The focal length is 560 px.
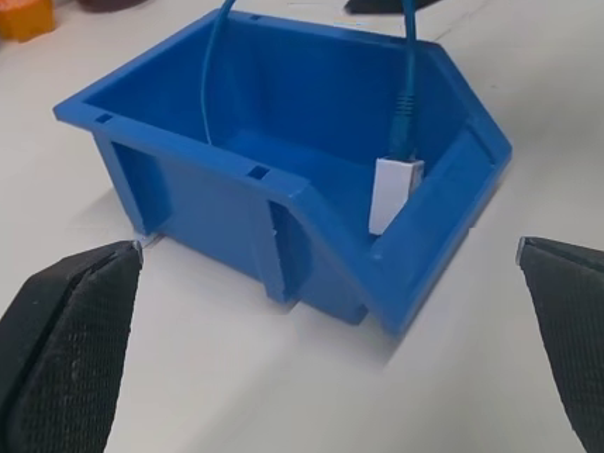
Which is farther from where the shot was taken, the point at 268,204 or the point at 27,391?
the point at 268,204

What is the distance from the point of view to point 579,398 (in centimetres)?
8.4

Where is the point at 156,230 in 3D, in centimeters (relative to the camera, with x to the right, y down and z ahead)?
(-8.2, 0.2, 31.4)

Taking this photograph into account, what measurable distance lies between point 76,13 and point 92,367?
660 mm

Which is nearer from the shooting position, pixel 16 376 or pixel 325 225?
pixel 16 376

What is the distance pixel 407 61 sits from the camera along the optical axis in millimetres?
265

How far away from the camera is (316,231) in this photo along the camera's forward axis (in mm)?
205

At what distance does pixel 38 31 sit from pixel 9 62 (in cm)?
7.2

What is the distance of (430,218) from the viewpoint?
246 millimetres

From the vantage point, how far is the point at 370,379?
0.826 ft

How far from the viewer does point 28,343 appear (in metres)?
0.065

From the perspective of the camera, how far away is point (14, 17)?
0.597 m

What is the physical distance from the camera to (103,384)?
3.23 inches

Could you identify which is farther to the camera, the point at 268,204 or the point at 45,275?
the point at 268,204

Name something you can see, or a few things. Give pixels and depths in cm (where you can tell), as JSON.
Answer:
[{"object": "bin", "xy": [207, 179]}, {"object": "white coupler", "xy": [394, 190], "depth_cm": 27.7}]

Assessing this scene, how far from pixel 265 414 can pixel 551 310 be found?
175 millimetres

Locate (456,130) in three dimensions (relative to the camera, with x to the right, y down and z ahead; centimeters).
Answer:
(7.6, -4.8, 27.4)

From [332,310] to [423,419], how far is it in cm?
6.5
